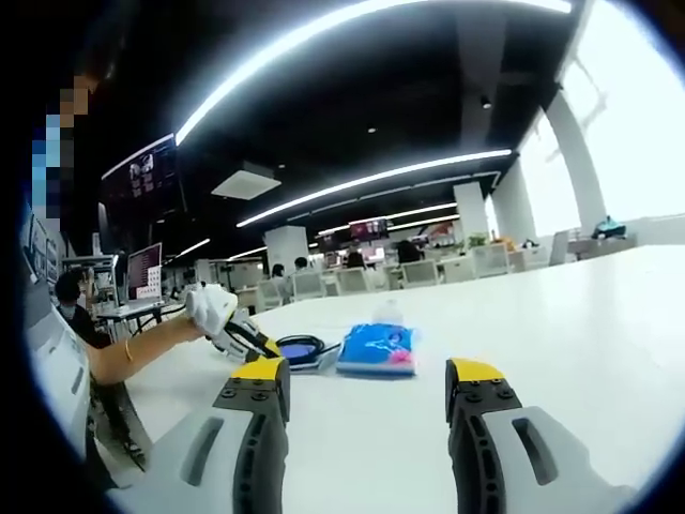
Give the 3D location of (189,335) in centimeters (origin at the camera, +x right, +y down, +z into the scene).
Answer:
(-29.5, 12.9, 29.1)

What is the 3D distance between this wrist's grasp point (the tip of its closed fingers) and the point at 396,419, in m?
0.156

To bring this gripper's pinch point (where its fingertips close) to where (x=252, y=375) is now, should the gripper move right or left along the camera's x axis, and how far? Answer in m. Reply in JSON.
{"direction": "left", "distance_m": 0.062}

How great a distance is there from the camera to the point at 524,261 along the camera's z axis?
256.2cm

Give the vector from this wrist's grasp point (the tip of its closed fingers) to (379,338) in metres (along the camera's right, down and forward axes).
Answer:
(0.017, 0.070, 0.222)

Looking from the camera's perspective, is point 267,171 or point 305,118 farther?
point 267,171

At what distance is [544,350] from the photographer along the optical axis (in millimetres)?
255

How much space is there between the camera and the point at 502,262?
2545 millimetres

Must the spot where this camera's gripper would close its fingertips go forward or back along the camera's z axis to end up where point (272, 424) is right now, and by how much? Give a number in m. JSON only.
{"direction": "back", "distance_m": 0.067}

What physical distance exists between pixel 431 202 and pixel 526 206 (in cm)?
219.4

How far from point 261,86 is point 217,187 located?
2124mm

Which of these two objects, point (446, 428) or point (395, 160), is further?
point (395, 160)

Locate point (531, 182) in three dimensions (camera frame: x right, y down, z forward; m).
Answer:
(2.945, -1.359, 2.973)

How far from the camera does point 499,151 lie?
11.206ft

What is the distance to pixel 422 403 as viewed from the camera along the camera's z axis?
0.235 m

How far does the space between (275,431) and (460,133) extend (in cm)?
410.7

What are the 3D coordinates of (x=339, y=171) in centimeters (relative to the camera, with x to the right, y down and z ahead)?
(-42.0, -168.1, 406.0)

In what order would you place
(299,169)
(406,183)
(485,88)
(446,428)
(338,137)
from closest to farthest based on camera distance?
(446,428) < (485,88) < (338,137) < (299,169) < (406,183)

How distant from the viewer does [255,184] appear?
136.70 inches

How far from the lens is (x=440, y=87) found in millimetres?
2091

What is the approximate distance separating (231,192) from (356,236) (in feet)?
8.803

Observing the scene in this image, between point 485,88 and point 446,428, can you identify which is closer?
point 446,428

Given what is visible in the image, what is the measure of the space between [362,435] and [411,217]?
5.132m

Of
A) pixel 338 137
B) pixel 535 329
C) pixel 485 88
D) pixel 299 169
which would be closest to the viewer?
pixel 535 329

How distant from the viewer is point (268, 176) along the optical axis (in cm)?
340.1

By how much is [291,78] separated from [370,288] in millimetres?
2569

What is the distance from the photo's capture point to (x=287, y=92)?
1946 millimetres
